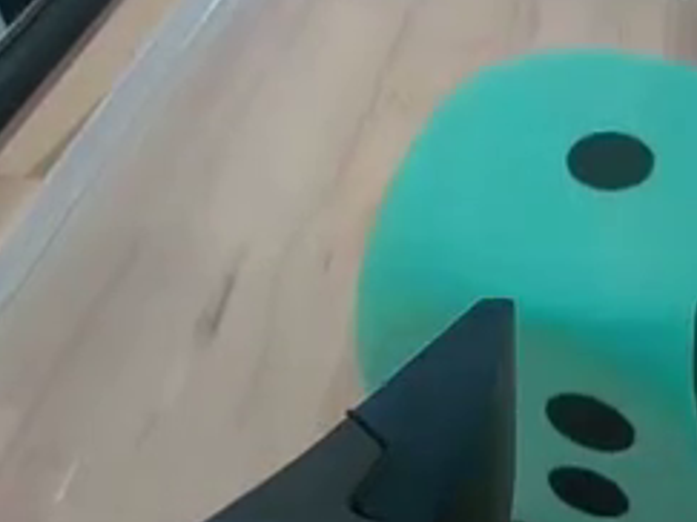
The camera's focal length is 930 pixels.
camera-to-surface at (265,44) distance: 0.506 metres
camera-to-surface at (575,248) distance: 0.159 metres
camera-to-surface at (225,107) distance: 0.473 metres
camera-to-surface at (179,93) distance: 0.486 metres
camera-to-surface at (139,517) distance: 0.329 metres
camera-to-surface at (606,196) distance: 0.165 metres
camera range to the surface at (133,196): 0.437 metres
